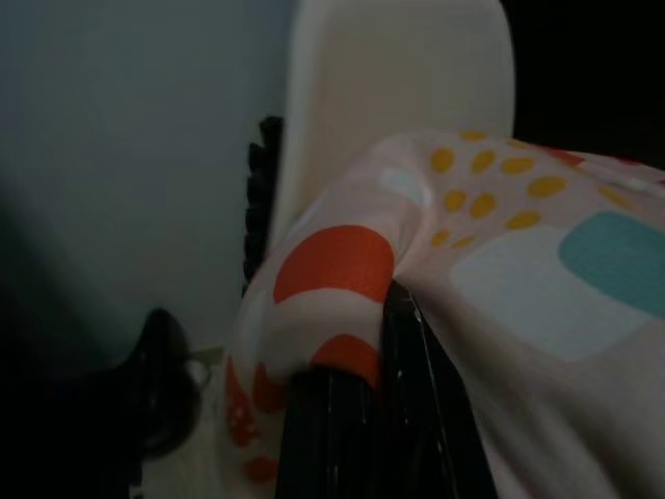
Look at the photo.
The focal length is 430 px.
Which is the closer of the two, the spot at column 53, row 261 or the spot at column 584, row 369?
the spot at column 584, row 369
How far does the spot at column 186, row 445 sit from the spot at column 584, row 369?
134.0 cm
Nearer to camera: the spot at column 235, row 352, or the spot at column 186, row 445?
the spot at column 235, row 352
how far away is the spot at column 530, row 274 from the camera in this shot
9.7 cm
